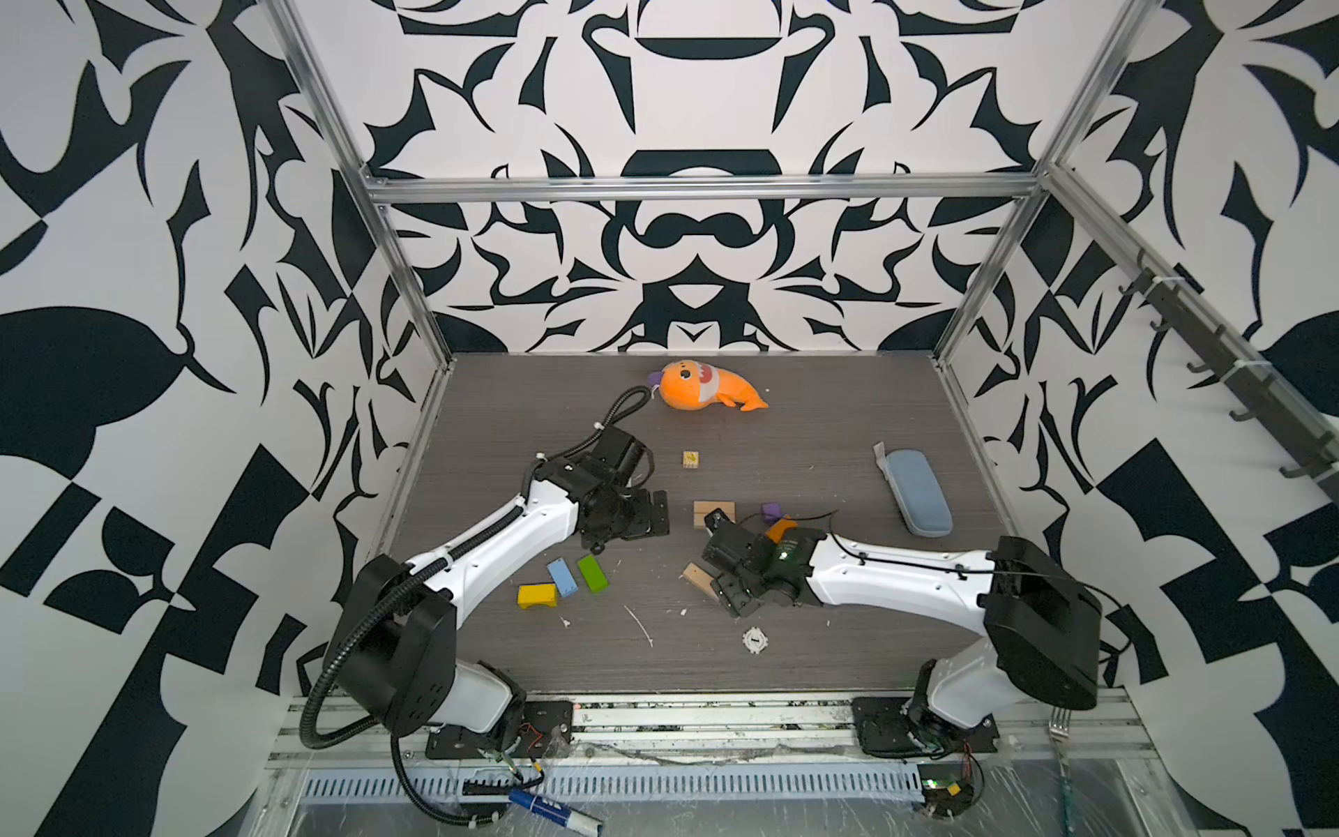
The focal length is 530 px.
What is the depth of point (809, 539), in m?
0.610
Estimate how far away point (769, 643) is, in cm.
82.7
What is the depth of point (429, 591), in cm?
44.5
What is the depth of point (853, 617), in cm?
86.0
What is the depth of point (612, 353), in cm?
128.2
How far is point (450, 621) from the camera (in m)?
0.439
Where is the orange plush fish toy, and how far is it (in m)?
(681, 385), 1.073 m
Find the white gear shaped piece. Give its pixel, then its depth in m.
(754, 639), 0.833 m
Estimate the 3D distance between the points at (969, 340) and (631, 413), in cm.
86.3
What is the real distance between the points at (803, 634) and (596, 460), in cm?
45.4
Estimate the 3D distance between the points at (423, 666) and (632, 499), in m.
0.381
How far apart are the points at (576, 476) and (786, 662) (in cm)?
46.6
